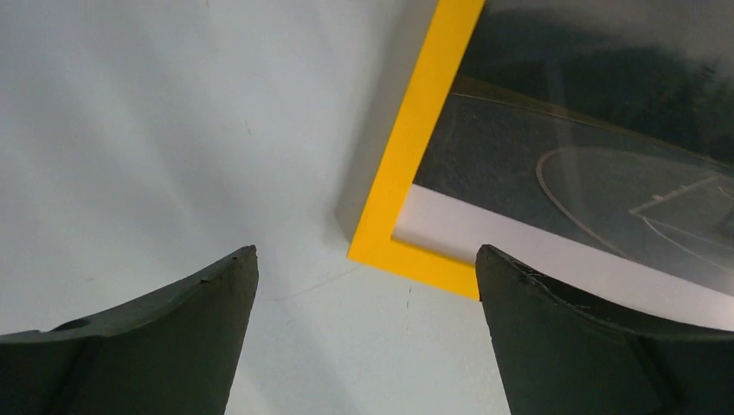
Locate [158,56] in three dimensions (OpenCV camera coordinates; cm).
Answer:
(-11.9, -8.5, 20.8)

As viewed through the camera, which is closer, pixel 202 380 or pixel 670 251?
pixel 202 380

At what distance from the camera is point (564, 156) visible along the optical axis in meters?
0.210

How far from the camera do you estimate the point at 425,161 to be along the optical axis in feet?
0.711

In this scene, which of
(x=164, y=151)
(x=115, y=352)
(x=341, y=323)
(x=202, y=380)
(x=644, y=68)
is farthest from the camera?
(x=341, y=323)

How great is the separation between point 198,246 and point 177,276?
0.029 m

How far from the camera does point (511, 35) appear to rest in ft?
0.632

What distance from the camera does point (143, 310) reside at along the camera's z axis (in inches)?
3.31

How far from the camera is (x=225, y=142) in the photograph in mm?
222

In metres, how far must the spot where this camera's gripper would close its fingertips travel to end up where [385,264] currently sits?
0.087

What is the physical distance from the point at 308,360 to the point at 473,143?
7.64 inches

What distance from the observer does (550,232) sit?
23.0 centimetres

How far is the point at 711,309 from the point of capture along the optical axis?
0.805 feet

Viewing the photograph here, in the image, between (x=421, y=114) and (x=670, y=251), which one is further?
(x=670, y=251)

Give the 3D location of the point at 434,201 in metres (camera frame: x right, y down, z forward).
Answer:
(0.039, -0.004, 0.227)

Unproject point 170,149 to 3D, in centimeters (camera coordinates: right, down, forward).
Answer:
(-12.1, -3.6, 22.5)

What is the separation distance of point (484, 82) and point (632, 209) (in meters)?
0.118

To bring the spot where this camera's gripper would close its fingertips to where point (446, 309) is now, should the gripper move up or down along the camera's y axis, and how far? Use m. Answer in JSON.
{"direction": "down", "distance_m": 0.051}

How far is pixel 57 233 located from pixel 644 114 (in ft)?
1.218

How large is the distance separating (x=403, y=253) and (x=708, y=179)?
0.181 metres

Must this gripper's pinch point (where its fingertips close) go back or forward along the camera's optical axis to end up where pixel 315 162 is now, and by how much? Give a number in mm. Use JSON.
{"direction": "forward", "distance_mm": 75}

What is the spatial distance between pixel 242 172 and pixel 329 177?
0.053 m

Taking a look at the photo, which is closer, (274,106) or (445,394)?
(274,106)

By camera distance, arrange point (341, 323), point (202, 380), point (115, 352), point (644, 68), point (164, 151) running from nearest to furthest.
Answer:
point (115, 352)
point (202, 380)
point (644, 68)
point (164, 151)
point (341, 323)

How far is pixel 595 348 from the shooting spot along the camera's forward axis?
0.071m

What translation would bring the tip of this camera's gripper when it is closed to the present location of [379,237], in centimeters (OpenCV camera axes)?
(0.8, -0.1, 8.1)

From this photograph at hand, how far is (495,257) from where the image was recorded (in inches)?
5.05
